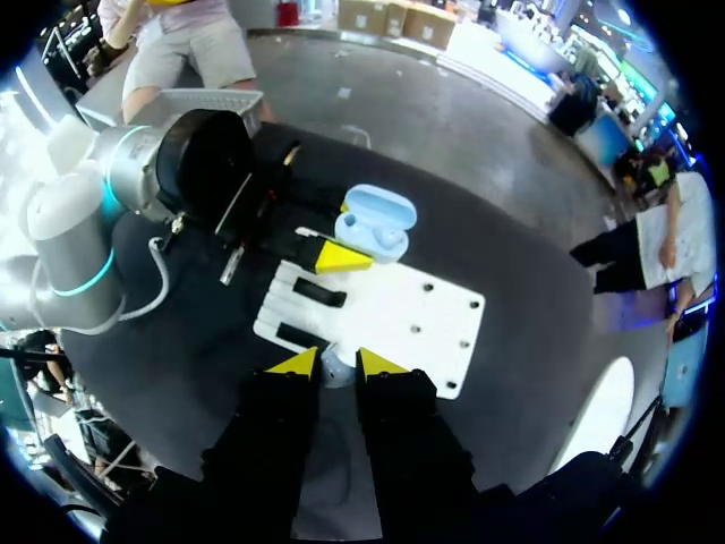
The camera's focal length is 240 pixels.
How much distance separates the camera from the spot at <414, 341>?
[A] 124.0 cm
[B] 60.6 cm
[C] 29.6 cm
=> C
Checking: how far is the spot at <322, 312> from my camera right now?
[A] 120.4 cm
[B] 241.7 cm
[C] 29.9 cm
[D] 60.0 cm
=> C
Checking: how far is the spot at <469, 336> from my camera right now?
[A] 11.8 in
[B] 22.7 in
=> A
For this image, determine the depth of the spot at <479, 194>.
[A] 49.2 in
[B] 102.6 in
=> A
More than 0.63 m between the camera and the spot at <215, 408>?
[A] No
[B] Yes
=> A
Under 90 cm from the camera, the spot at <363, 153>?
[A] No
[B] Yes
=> B
